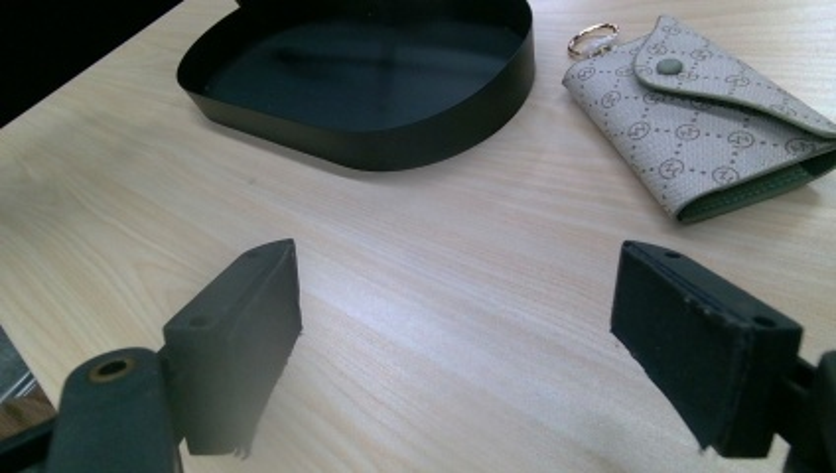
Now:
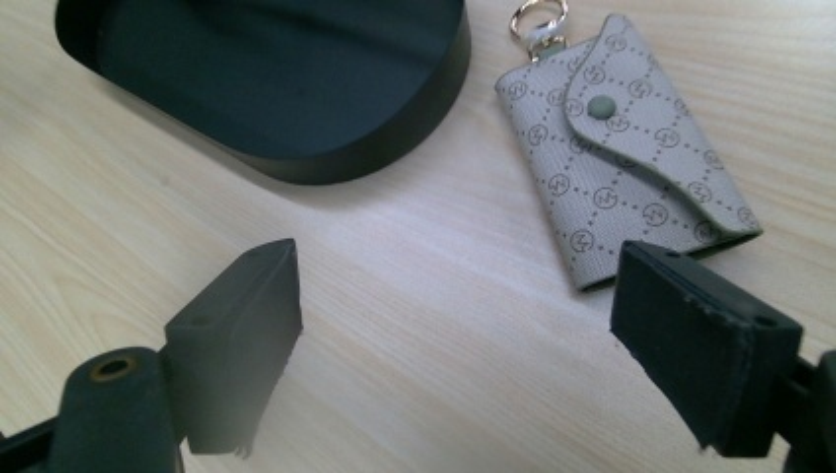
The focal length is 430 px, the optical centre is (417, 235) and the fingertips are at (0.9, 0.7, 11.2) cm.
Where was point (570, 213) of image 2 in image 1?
[654, 150]
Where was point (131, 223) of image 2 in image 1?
[215, 215]
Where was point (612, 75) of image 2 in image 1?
[673, 49]
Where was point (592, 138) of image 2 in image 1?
[666, 86]
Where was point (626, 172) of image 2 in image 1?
[703, 112]
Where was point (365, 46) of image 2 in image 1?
[439, 73]
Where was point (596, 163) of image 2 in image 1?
[672, 109]
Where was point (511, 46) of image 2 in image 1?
[571, 61]
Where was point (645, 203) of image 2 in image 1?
[729, 132]
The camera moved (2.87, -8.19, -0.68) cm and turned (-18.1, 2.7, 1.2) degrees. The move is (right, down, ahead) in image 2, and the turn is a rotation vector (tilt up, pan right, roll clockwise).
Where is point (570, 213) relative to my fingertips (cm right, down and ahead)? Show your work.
Same point in image 1: (654, 150)
Lens distortion: small
Without the rotation = (654, 150) rotated by (18.1, -2.7, -1.2) degrees = (652, -7)
Disparity in y = -7 - 213 = -220 px
Pixels from centre = -7 - 235 = -242 px
Depth = (focal length * move down - pixels from centre * move ahead) / disparity = (430 * (-8.19) - (-242) * (-0.68)) / (-220) = (-3521.7 - 164.56) / (-220) = -3686.26 / (-220) = 16.8 cm
Right of the camera = (x - centre x) * depth / focal length = (570 - 417) * 16.8 / 430 = 6.0 cm
Down from the camera = (y - centre y) * depth / focal length = (213 - 235) * 16.8 / 430 = -0.9 cm
Offset = (right, down, depth) - fingertips = (6.0, -0.9, 16.8) - (0.9, 0.7, 11.2) = (5.1, -1.6, 5.6) cm
Between the fingers? no
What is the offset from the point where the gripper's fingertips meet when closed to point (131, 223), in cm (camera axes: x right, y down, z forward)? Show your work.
Same point in image 1: (215, 215)
Lens distortion: small
Without the rotation = (215, 215) rotated by (18.1, -2.7, -1.2) degrees = (173, 75)
Disparity in y = 75 - 223 = -148 px
Pixels from centre = 75 - 235 = -160 px
Depth = (focal length * move down - pixels from centre * move ahead) / disparity = (430 * (-8.19) - (-160) * (-0.68)) / (-148) = (-3521.7 - 108.8) / (-148) = -3630.5 / (-148) = 24.5 cm
Right of the camera: about -16.5 cm
Down from the camera: about -0.7 cm
Offset = (right, down, depth) - fingertips = (-16.5, -0.7, 24.5) - (0.9, 0.7, 11.2) = (-17.4, -1.4, 13.3) cm
Between the fingers? no
